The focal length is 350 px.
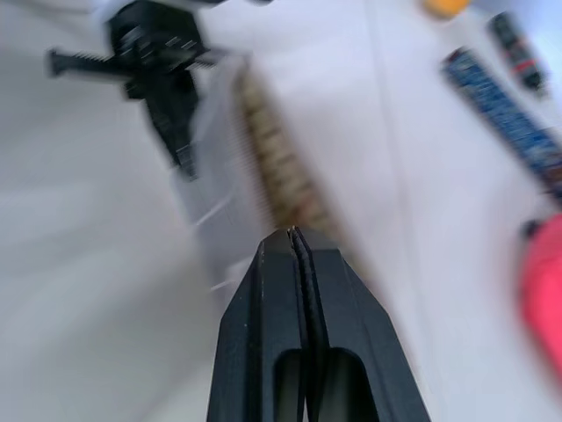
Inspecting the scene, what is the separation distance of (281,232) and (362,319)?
0.105 ft

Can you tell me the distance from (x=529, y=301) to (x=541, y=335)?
31 millimetres

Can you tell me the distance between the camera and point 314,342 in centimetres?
6.0

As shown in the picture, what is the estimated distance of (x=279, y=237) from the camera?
83 mm

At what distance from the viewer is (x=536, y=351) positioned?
314 mm

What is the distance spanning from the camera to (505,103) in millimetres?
468

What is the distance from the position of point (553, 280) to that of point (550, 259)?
0.065ft

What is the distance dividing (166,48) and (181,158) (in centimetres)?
5.9

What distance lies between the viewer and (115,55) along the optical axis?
0.195 m

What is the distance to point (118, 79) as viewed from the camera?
196mm

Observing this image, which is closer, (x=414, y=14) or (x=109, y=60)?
(x=109, y=60)

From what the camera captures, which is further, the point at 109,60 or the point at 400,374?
the point at 109,60

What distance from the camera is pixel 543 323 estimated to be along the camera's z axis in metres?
0.322

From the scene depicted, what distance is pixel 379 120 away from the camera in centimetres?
38.6

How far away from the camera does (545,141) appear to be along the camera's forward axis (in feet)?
1.520

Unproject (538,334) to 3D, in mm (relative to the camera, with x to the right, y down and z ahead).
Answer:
(249, 116, 323)

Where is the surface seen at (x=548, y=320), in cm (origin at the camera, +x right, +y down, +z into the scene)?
(25.6, 10.2, 32.0)

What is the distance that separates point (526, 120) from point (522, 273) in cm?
23.6

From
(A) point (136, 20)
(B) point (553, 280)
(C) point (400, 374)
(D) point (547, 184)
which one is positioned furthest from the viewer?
(D) point (547, 184)

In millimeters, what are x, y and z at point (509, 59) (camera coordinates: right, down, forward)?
(404, -263, 589)

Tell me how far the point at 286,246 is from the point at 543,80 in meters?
0.726

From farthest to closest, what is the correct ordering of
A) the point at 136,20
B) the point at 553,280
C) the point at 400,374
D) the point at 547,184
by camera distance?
1. the point at 547,184
2. the point at 553,280
3. the point at 136,20
4. the point at 400,374

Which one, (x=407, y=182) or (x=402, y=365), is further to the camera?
(x=407, y=182)
